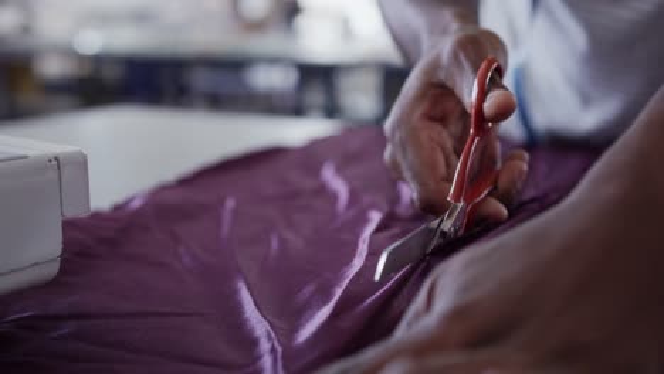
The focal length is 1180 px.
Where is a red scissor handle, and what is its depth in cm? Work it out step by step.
Position in the image: (473, 142)
Edge pixels: (468, 208), (490, 57)
Apparent size = √((490 - 468)² + (208 - 57)²) = 153 px
Real size ≈ 11.6 cm
Depth = focal length · real size / apparent size = 1180 · 11.6 / 153 = 89.5 cm
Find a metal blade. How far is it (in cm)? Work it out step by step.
Position in the image: (405, 251)
Edge pixels: (373, 278), (440, 218)
Apparent size = √((440 - 373)² + (278 - 218)²) = 90 px
Real size ≈ 6.1 cm
Depth = focal length · real size / apparent size = 1180 · 6.1 / 90 = 80.0 cm
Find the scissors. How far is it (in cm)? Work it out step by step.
Position in the image: (458, 190)
Edge pixels: (379, 281), (501, 68)
Apparent size = √((501 - 379)² + (281 - 68)²) = 245 px
Real size ≈ 18.1 cm
Depth = focal length · real size / apparent size = 1180 · 18.1 / 245 = 87.2 cm
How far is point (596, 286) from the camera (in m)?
0.637
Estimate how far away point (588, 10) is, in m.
1.182
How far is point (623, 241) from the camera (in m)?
0.653
